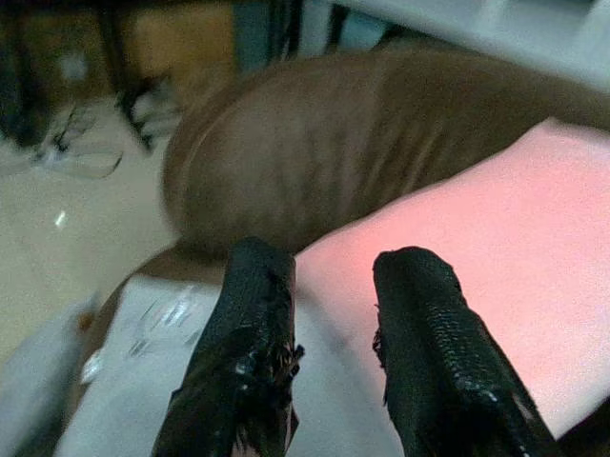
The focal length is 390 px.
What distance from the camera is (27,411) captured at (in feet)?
1.598

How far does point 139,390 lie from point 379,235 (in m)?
0.251

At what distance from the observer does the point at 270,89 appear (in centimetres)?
54.9

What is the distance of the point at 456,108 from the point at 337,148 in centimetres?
16.7

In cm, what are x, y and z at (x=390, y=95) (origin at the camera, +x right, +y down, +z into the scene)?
(11.6, -18.0, 54.0)

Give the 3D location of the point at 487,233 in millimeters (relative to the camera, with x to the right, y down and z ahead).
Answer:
(157, 8, 337)

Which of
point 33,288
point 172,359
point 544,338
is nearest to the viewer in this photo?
point 544,338

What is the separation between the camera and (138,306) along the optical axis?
397 mm

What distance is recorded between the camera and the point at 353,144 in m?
0.561

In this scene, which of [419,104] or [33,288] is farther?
[33,288]

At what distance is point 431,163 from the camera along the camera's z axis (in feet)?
1.723

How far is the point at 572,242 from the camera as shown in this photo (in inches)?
12.39

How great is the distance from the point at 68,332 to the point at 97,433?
1.113 ft

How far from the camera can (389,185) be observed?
0.557 metres

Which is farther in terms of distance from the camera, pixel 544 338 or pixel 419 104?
pixel 419 104

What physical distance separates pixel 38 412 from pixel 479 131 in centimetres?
67.3

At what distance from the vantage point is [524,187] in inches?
14.21

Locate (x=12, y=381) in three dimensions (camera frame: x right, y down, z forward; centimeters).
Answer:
(-39.3, 20.9, 51.3)

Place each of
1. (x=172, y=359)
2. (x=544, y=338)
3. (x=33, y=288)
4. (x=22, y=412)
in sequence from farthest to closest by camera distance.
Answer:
(x=33, y=288)
(x=22, y=412)
(x=172, y=359)
(x=544, y=338)

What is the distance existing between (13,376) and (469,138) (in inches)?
26.91

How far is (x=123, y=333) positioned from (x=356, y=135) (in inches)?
15.29

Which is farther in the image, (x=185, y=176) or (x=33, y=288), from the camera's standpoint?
(x=33, y=288)

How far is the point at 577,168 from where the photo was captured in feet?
1.185
